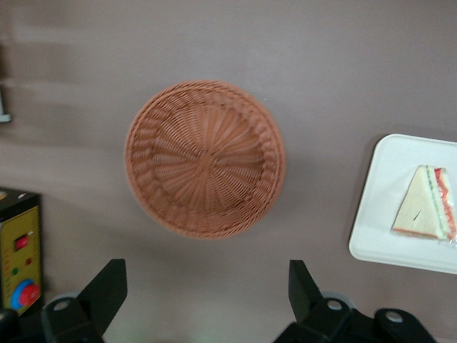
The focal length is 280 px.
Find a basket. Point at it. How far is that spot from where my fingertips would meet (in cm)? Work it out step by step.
Where the fingertips would meet: at (209, 264), depth ≈ 16.3 cm
Basket: at (205, 156), depth ≈ 53.7 cm
Ahead = object depth - fingertip depth = 53.7 - 16.3 = 37.4 cm
Right of the fingertips ≈ -3.6 cm
Down from the fingertips ≈ -8.8 cm
Straight-line distance = √(ahead² + right² + down²) = √(37.4² + (-3.6)² + (-8.8)²) = 38.6 cm
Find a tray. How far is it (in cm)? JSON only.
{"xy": [398, 155], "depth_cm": 52.7}
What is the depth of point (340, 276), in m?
0.602
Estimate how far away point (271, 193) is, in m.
0.506
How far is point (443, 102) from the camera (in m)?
0.503
